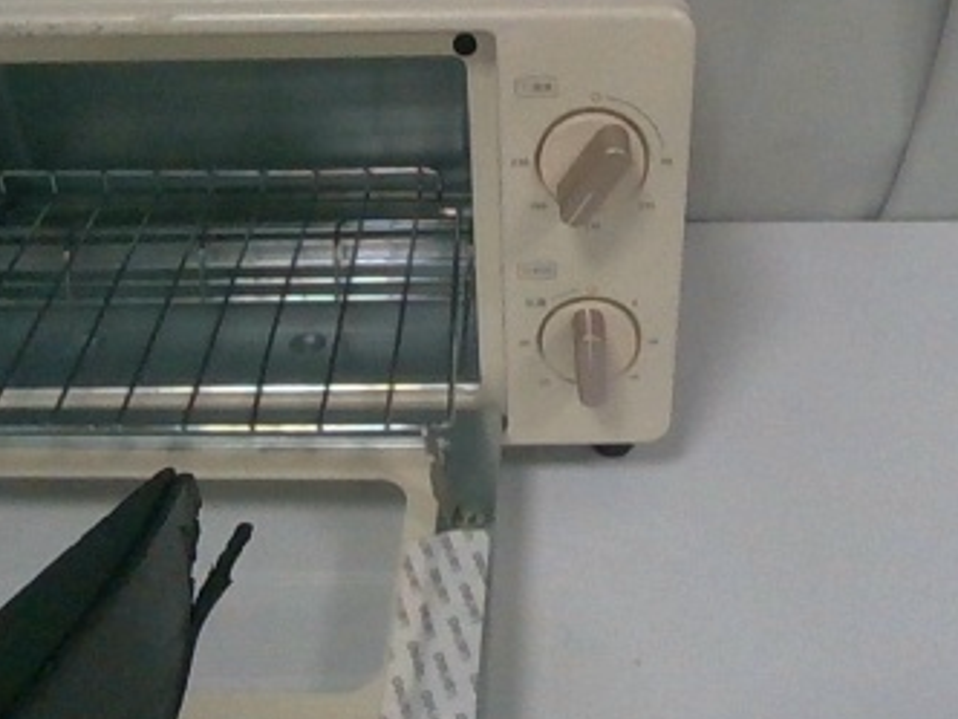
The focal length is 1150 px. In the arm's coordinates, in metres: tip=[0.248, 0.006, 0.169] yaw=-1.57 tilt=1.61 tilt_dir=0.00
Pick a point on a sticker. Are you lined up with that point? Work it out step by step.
Sticker: pixel (428, 694)
Where the gripper would land if lowered straight down: below the image
Gap right in the image ~ -0.039 m
Gap up in the image ~ 0.161 m
Image right, in the arm's axes = (cos(yaw), sin(yaw)) = (cos(-1.57), sin(-1.57)) = (0.001, -1.000)
Image up, in the arm's axes = (-sin(yaw), cos(yaw)) = (1.000, 0.001)
Move = gap right * image right + gap up * image up = -0.039 * (0.001, -1.000) + 0.161 * (1.000, 0.001) = (0.161, 0.039) m
Goal = tip + move = (0.248, 0.006) + (0.161, 0.039) = (0.409, 0.045) m
Distance to move = sqrt(0.161**2 + 0.039**2) = 0.166 m
Lined up (within 0.02 m)? 0.166 >= 0.02, so no
